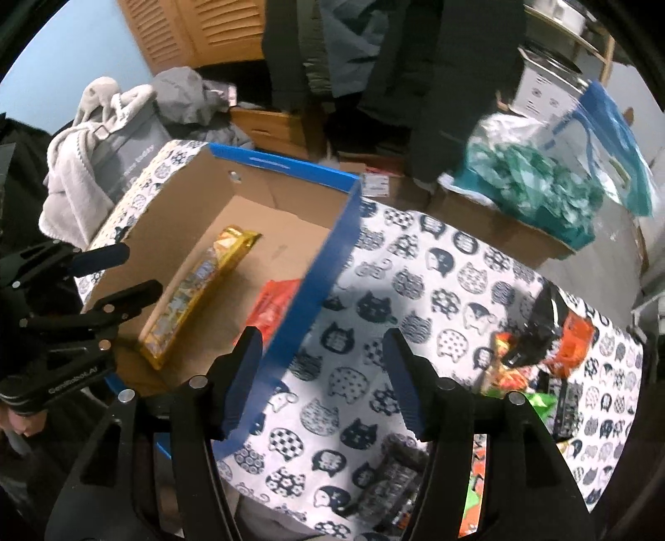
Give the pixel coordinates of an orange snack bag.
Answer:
(270, 308)

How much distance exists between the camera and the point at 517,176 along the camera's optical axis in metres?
0.296

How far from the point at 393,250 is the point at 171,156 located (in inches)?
19.51

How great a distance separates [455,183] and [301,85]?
0.395 meters

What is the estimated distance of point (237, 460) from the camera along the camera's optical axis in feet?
0.730

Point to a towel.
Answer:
[101,134]

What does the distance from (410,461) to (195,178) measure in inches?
16.66

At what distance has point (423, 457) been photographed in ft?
0.642

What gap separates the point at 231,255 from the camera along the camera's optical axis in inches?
12.17

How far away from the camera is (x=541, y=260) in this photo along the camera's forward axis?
0.445m

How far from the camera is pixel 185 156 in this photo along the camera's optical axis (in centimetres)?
44.6

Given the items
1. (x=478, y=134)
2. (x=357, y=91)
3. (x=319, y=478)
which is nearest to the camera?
(x=319, y=478)

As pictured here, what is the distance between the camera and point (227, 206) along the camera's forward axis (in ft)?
1.251

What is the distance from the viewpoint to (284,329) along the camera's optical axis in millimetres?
195

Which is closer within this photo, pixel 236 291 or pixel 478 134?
pixel 236 291

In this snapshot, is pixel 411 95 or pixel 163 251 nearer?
pixel 163 251

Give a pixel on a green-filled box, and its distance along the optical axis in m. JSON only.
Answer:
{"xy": [524, 192], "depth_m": 0.286}

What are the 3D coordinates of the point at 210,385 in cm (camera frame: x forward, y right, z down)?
(7.2, -3.6, 3.8)

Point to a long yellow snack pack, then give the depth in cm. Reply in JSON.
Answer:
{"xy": [195, 291], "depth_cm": 28.9}

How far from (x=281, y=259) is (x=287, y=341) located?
0.447ft

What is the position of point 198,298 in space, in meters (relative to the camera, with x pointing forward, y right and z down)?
(0.285, -0.151, 0.036)
